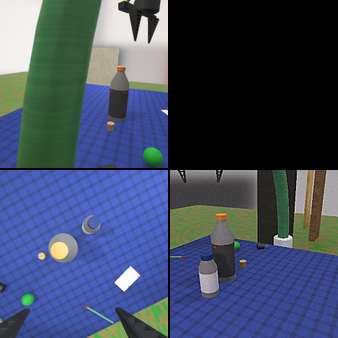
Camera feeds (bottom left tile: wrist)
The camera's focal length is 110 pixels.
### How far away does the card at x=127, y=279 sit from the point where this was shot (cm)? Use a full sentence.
From the viewpoint of this photo, the card at x=127, y=279 is 41.5 centimetres away.

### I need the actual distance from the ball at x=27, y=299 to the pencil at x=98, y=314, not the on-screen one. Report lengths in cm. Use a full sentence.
The ball at x=27, y=299 and the pencil at x=98, y=314 are 26.3 centimetres apart.

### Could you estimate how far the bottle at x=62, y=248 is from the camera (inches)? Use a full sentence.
The camera sees the bottle at x=62, y=248 at a depth of 7.4 inches.

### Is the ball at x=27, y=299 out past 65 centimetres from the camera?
no

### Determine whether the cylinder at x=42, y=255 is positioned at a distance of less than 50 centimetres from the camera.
yes

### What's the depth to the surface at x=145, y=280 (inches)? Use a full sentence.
The camera is separated from the surface at x=145, y=280 by 16.6 inches.

